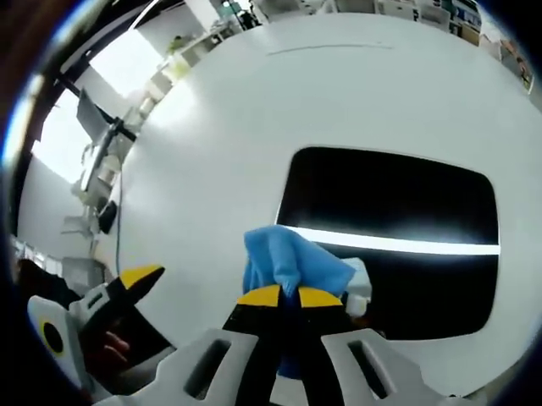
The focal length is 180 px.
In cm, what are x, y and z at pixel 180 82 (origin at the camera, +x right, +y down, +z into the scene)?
(-39.1, -49.0, 49.0)

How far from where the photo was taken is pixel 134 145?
0.413 metres

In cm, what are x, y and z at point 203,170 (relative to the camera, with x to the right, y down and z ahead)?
(-10.2, -4.9, 21.8)

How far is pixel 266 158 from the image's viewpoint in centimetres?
18.8

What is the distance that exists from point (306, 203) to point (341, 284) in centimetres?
7.2

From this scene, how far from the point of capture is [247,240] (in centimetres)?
13.3

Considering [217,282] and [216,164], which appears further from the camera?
[216,164]

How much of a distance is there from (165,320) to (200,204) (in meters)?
0.163

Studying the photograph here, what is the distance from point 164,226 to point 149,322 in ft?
0.503

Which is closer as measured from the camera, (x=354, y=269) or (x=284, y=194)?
(x=354, y=269)

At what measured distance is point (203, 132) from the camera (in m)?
0.255

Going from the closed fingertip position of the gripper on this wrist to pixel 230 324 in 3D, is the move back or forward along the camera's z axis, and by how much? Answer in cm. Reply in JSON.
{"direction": "back", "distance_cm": 6.3}

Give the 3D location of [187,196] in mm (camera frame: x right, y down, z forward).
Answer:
(-122, -14, 212)

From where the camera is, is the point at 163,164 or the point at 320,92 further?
the point at 163,164

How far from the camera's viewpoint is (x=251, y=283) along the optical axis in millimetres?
122

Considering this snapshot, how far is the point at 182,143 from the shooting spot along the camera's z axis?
26.8 cm

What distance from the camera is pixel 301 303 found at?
8.5cm

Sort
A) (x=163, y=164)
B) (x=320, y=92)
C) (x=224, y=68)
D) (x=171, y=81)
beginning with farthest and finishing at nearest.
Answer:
(x=171, y=81) > (x=224, y=68) > (x=163, y=164) > (x=320, y=92)

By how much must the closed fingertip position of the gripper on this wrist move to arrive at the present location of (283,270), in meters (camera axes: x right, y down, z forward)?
(-0.010, -0.014, -0.016)

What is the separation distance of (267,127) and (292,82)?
10.6 cm

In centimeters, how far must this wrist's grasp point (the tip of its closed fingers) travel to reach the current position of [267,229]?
4.4

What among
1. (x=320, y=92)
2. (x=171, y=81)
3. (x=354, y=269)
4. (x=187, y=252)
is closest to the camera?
(x=354, y=269)

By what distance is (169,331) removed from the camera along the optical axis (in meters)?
0.153

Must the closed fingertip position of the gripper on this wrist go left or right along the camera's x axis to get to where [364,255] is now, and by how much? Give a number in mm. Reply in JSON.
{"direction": "right", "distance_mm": 52}

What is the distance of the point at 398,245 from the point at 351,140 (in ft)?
0.360

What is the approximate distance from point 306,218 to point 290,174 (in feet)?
0.150

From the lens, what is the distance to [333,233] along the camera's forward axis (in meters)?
0.135
